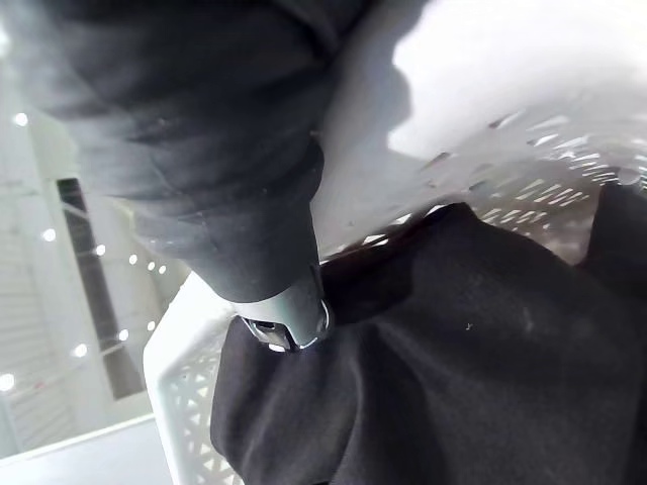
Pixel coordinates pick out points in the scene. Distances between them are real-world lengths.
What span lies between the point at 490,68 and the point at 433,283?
0.068m

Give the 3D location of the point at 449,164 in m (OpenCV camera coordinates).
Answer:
(0.036, -0.024, 0.082)

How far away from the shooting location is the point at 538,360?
3.69 inches

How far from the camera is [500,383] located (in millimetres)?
92

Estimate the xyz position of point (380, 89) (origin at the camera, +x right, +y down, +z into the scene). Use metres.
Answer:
(0.014, -0.034, 0.063)

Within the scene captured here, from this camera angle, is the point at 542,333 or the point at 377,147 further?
the point at 542,333

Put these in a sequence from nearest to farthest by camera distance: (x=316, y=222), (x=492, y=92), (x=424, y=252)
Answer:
(x=492, y=92) → (x=316, y=222) → (x=424, y=252)

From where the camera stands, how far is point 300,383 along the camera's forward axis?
109 mm

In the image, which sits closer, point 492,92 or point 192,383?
point 492,92

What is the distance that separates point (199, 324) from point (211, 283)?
0.066 m

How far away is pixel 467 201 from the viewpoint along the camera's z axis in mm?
115

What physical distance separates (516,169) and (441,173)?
0.122 feet

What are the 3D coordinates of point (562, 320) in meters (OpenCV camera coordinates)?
(0.079, 0.021, 0.097)

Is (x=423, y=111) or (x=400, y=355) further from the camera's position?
(x=400, y=355)

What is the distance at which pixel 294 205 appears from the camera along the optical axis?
6.5 cm

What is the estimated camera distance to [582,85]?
0.068 meters

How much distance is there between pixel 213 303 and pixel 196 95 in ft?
0.304

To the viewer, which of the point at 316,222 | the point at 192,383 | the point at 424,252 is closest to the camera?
the point at 316,222

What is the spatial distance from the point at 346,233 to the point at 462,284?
0.044 meters

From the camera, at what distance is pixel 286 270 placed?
0.241ft

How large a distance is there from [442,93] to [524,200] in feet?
0.355

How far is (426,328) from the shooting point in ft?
0.336

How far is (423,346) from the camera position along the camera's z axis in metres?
0.100
